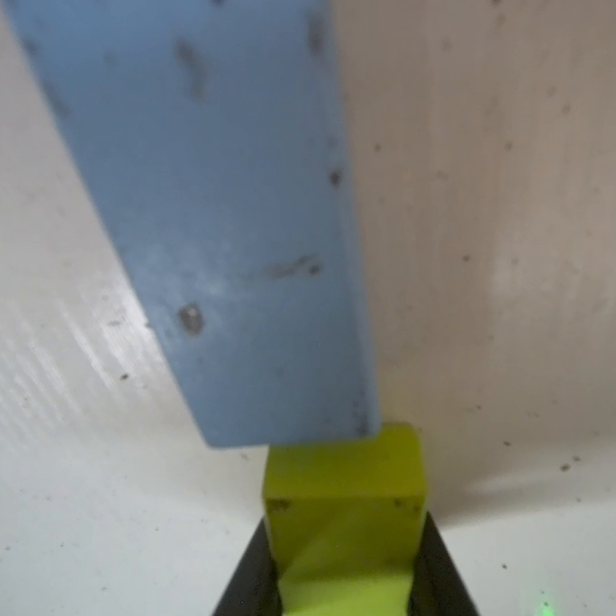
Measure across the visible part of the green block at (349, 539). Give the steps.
Real span: about 3.0 cm
Edge pixels: (272, 552), (421, 528)
Span in the image = sqrt((421 - 272)^2 + (552 - 528)^2) = 151 px
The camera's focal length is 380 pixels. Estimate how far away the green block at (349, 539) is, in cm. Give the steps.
Distance from the camera = focal length * real span / span in the image = 380 * 3.0 / 151 = 7.5 cm
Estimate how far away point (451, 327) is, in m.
0.070
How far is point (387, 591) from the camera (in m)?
0.083
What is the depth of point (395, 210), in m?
0.059
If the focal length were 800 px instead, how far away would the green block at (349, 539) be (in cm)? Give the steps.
Distance from the camera = focal length * real span / span in the image = 800 * 3.0 / 151 = 15.9 cm
